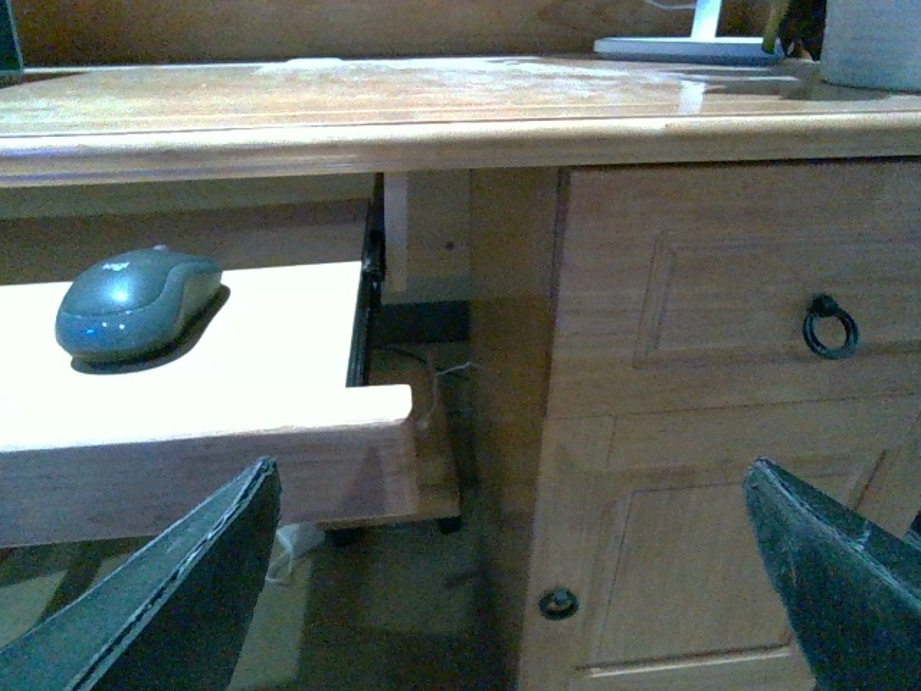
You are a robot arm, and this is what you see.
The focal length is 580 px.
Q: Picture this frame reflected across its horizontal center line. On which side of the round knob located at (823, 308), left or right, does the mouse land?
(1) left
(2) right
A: (1) left
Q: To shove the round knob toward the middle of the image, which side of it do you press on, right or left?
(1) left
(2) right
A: (2) right
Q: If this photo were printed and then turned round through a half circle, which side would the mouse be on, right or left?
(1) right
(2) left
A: (1) right
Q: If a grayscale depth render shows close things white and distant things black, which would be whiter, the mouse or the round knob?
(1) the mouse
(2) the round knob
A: (1) the mouse
